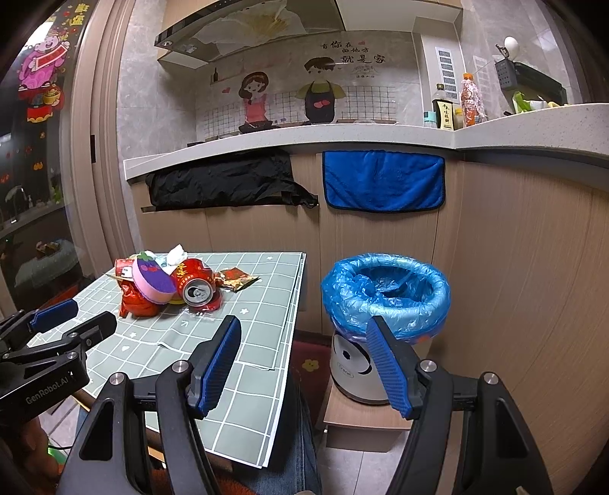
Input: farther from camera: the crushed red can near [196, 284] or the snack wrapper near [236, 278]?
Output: Comparing how far the crushed red can near [196, 284] and the snack wrapper near [236, 278] are from the camera, the farther is the snack wrapper.
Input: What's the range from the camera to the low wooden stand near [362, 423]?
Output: Along the camera's viewing axis, the low wooden stand near [362, 423] is 0.422 meters out.
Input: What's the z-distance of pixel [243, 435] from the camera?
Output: The image puts pixel [243, 435] at a depth of 0.189 meters.
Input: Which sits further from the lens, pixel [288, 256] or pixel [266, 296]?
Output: Comparing how far pixel [266, 296] and pixel [288, 256] are from the camera, the farther is pixel [288, 256].
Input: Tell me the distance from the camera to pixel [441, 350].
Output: Pixel [441, 350] lies at roughly 0.587 meters from the camera.
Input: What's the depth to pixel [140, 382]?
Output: Pixel [140, 382] appears at a camera distance of 0.064 meters.
